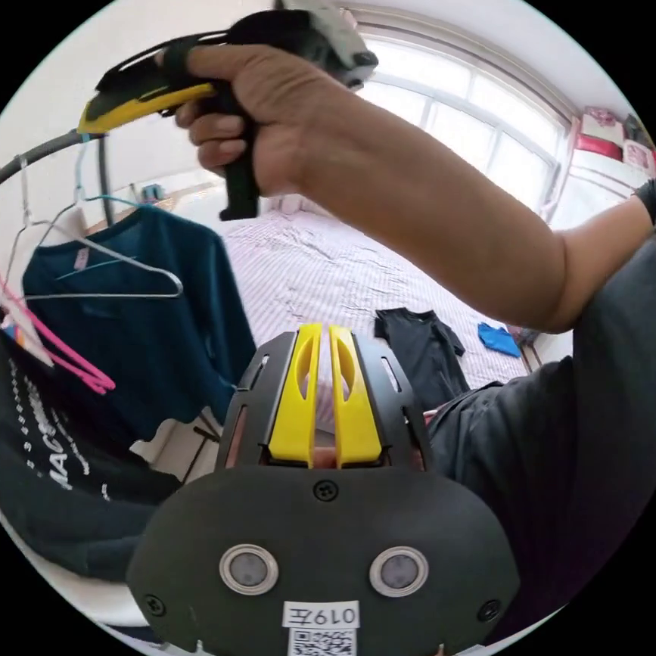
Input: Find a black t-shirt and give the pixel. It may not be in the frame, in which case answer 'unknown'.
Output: <421, 351>
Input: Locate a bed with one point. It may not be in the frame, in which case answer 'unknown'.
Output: <308, 275>
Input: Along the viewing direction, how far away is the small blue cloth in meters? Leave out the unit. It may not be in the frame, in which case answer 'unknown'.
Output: 1.53
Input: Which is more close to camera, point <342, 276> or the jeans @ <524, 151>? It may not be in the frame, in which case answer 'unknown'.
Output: unknown
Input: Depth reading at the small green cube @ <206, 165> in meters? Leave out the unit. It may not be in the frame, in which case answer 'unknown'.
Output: unknown
